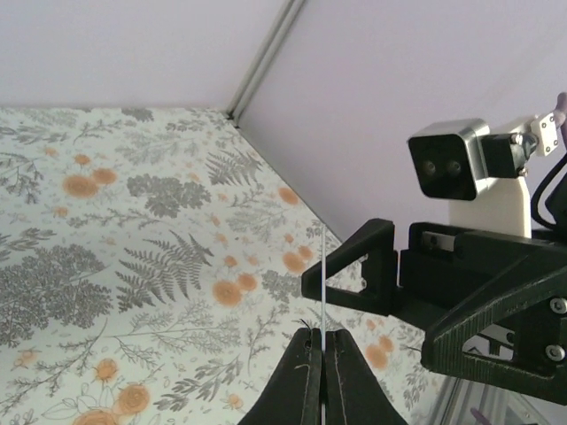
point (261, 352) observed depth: 19.2 inches
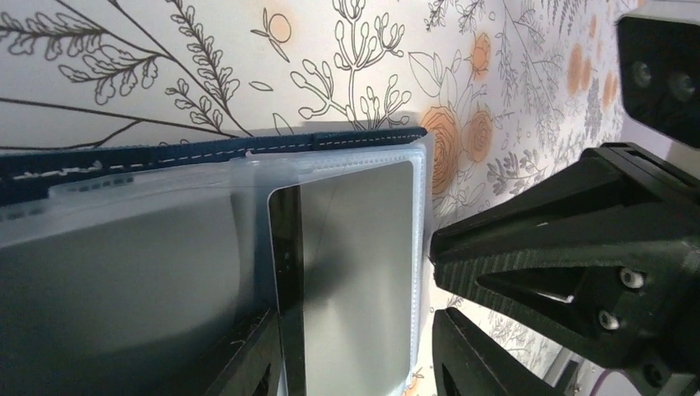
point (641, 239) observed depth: 4.4 inches
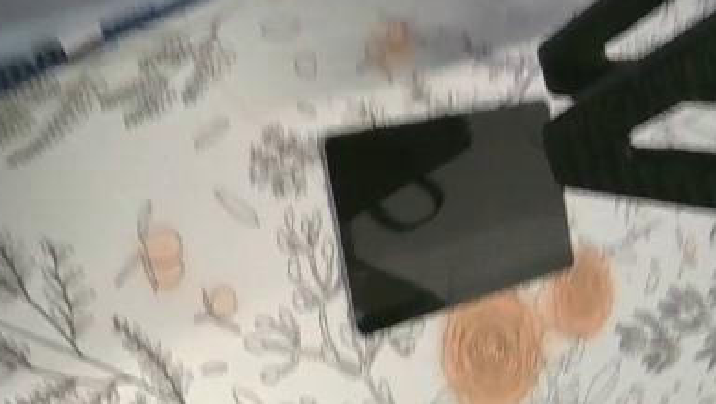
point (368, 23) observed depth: 8.6 inches
